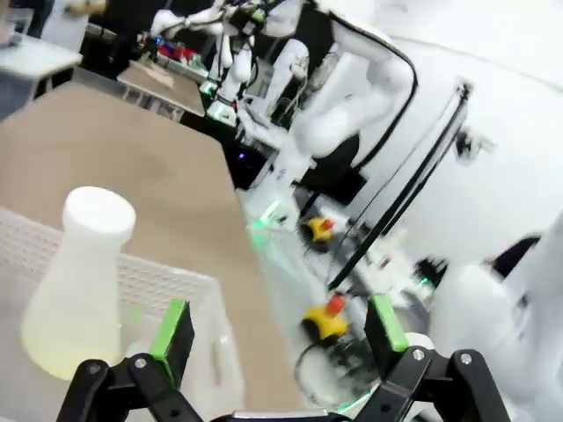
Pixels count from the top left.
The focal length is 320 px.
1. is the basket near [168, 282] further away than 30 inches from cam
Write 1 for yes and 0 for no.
0
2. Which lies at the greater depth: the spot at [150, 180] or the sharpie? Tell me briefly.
The camera can't see the sharpie from here.
